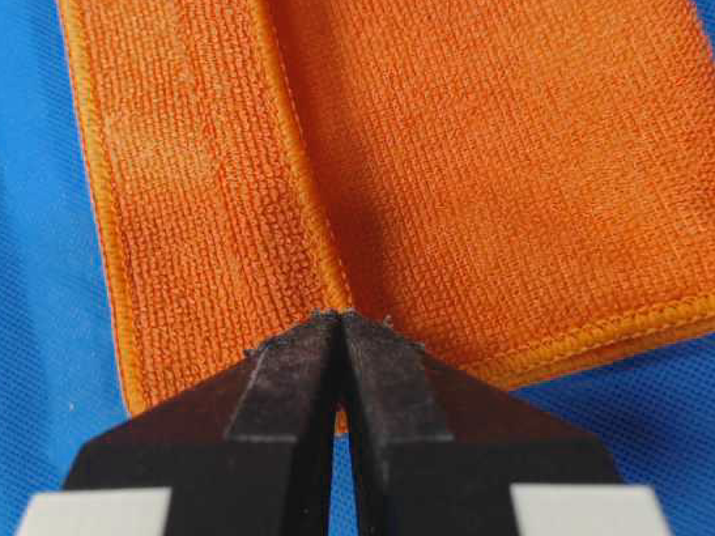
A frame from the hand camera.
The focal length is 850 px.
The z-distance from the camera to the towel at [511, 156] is 18.5 centimeters.
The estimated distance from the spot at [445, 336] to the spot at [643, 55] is 7.0 centimeters.
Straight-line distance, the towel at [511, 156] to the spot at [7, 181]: 11.7 centimeters.
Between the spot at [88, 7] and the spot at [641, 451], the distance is 15.2 centimeters.
